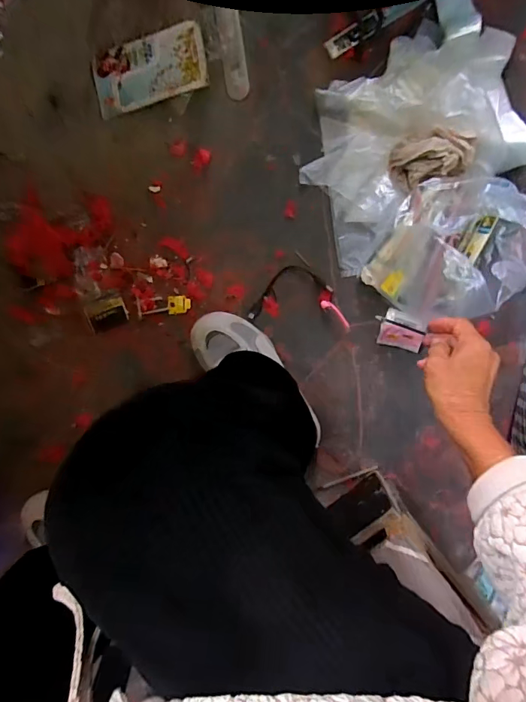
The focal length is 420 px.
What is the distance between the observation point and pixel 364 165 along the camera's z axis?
0.618 meters

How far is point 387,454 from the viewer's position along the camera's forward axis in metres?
0.631

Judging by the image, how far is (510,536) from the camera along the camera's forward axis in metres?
0.300

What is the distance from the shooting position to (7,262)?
0.699 meters

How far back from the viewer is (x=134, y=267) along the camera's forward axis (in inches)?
26.02

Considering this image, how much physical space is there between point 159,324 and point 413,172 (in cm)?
43.1

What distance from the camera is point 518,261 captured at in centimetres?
55.5

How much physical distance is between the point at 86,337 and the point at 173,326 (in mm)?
147

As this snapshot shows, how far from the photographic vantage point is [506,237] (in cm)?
56.8

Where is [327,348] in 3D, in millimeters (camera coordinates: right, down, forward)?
(97, -4, 634)

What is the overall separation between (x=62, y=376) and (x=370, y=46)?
2.232 feet

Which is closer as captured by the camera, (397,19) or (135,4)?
(397,19)

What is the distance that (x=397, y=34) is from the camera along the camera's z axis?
0.609 meters

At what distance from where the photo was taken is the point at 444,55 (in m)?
0.587

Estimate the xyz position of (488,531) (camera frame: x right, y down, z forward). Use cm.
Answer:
(16.9, 13.5, 31.7)

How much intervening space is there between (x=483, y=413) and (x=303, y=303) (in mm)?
318

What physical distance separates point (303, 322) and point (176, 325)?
198mm

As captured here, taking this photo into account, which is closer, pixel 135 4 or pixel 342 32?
pixel 342 32

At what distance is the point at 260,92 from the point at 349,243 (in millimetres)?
266

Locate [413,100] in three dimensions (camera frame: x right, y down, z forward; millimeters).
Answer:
(208, -346, 585)
